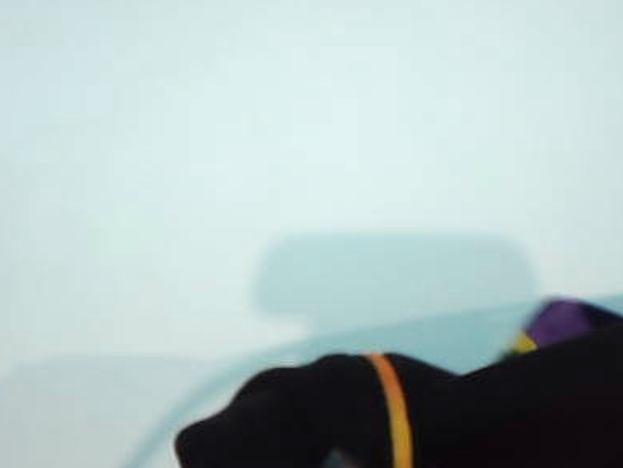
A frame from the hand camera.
**Question:** Camera distance of the spot at pixel [188, 217], in meters?
**Answer:** Close to 0.237 m.

**Question:** What is the depth value of the spot at pixel [215, 200], in meters?
**Answer:** It's 0.239 m away.

**Question:** 0.1 m: is the spot at pixel [31, 12] farther than that from the camera? Yes or no?
**Answer:** yes

**Question:** Need depth of the spot at pixel [570, 21] from the camera. Give it in meters.
**Answer:** The spot at pixel [570, 21] sits about 0.268 m away.

**Question:** Find the depth of the spot at pixel [567, 313]. Give it in meters.
**Answer:** Its depth is about 0.236 m.

**Question:** Let me know the depth of the spot at pixel [181, 110]. Give it in meters.
**Answer:** The depth is 0.246 m.

